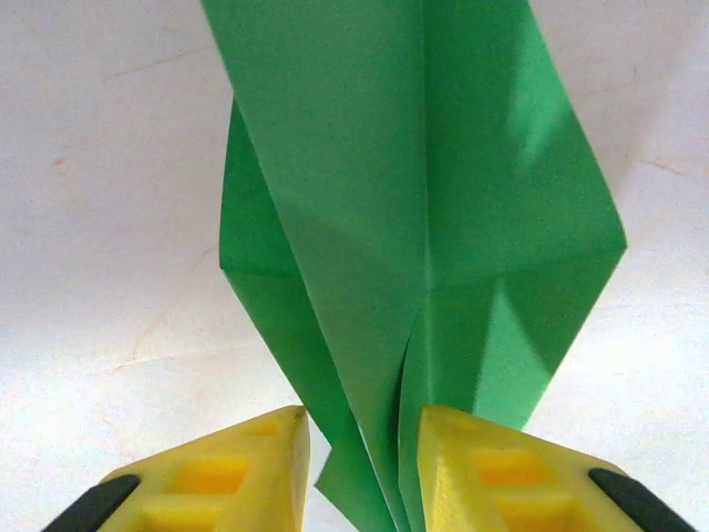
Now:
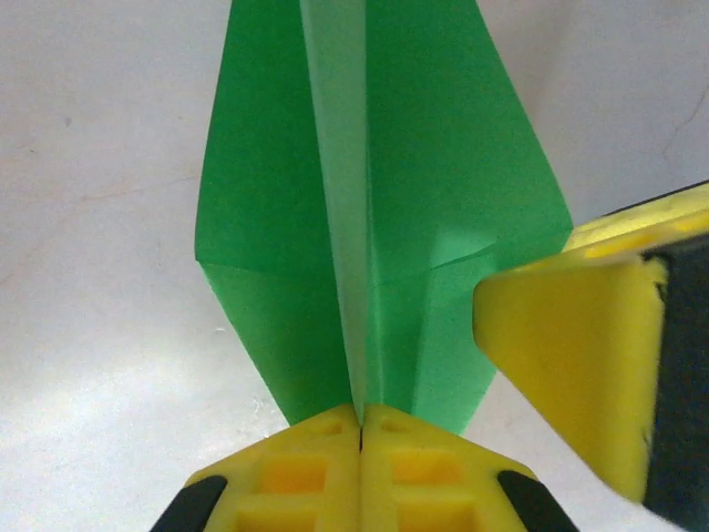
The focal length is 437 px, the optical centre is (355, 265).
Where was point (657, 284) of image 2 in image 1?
moved
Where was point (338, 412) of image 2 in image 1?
on the gripper
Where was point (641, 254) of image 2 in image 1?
moved
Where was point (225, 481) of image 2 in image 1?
on the gripper
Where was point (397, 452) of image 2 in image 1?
on the gripper
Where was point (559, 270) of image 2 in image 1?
moved
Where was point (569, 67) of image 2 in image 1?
out of view
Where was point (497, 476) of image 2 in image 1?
on the gripper
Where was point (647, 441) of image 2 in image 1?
out of view
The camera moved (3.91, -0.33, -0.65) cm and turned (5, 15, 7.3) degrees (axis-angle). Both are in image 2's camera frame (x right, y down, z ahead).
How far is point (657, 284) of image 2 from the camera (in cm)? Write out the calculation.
In image 1: it moved, so can't triangulate
Depth by eye ≈ 5.1 cm
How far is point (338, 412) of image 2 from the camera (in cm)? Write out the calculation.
In image 1: it moves with the camera, so can't triangulate
Depth by eye ≈ 8.5 cm
